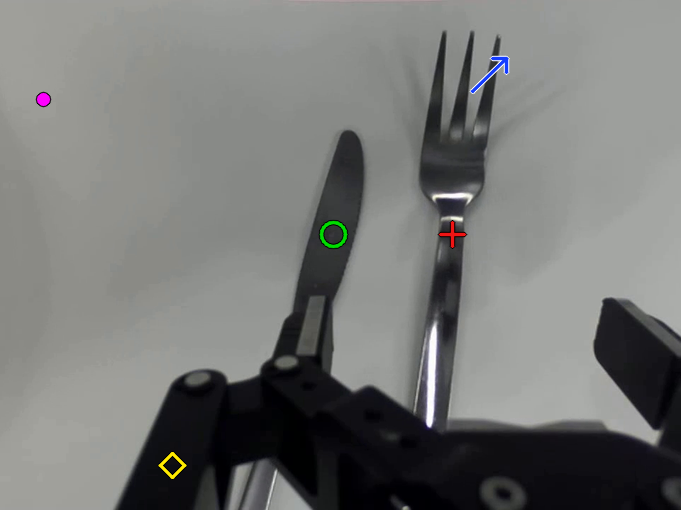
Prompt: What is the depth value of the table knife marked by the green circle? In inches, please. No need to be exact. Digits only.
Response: 7

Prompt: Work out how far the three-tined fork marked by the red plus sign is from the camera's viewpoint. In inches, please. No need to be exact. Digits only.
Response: 7

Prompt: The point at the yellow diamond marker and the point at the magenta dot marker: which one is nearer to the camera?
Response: point at the yellow diamond marker

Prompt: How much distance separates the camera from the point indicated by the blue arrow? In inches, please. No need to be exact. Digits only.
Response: 7

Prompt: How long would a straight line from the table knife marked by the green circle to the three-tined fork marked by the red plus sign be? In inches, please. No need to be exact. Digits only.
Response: 2

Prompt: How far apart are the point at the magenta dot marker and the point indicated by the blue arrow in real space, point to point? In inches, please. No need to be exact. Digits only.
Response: 7

